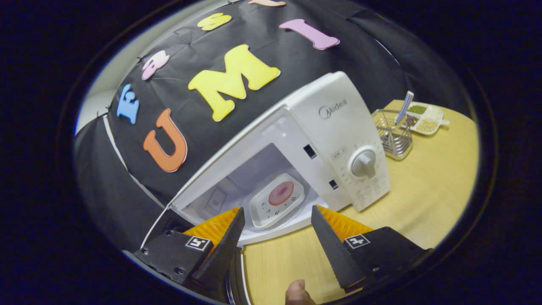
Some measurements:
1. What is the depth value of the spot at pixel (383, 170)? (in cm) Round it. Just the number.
16
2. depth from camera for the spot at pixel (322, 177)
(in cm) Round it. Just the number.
19
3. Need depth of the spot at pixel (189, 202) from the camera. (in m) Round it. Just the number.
0.21
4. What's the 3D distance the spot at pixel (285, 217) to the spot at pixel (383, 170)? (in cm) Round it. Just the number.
23
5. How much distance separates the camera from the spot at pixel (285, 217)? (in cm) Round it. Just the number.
28
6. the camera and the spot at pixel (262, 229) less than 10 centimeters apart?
no
